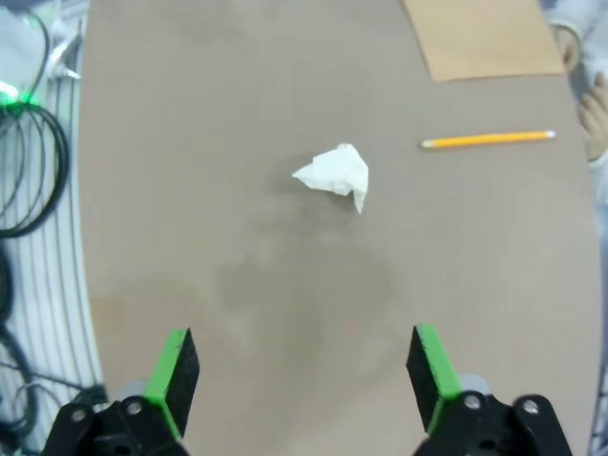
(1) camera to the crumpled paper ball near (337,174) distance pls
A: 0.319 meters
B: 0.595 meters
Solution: A: 0.319 meters
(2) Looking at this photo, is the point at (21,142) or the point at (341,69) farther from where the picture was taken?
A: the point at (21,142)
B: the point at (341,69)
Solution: A: the point at (21,142)
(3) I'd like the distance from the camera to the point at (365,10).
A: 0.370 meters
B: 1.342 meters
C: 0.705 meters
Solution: A: 0.370 meters
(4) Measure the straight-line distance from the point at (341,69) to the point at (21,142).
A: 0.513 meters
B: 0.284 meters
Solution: A: 0.513 meters
